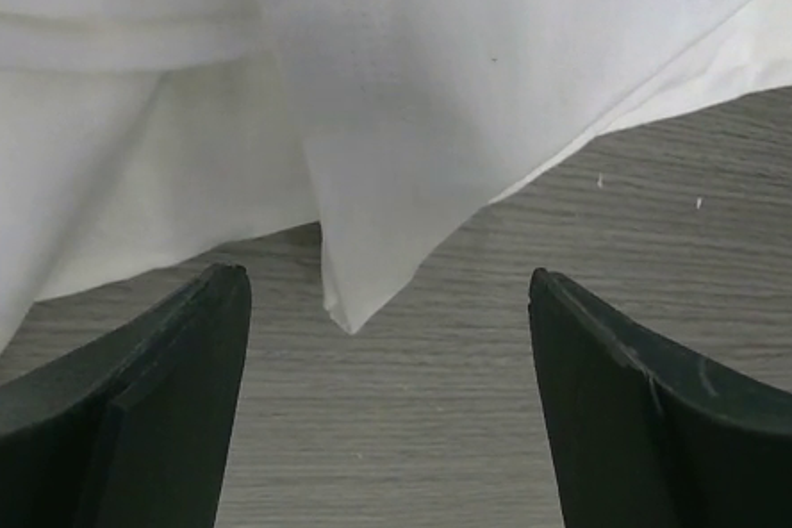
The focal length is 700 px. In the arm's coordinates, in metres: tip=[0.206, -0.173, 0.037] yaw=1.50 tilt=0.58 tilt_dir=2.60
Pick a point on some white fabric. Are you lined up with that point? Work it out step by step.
White fabric: pixel (157, 16)
Spot straight below the gripper: (357, 237)
Error right in the image ≈ -0.040 m
Error up in the image ≈ 0.055 m
Image right, in the arm's axes = (cos(yaw), sin(yaw)) = (cos(1.50), sin(1.50)) = (0.071, 0.997)
Image up, in the arm's axes = (-sin(yaw), cos(yaw)) = (-0.997, 0.071)
Move = error right × image right + error up × image up = -0.040 × (0.071, 0.997) + 0.055 × (-0.997, 0.071) = (-0.058, -0.036) m
Goal = tip + move = (0.206, -0.173) + (-0.058, -0.036) = (0.148, -0.209) m
Length of the move = √((-0.058)² + (-0.036)²) = 0.068 m
Lined up (within 0.02 m)? 0.068 ≥ 0.02, so no
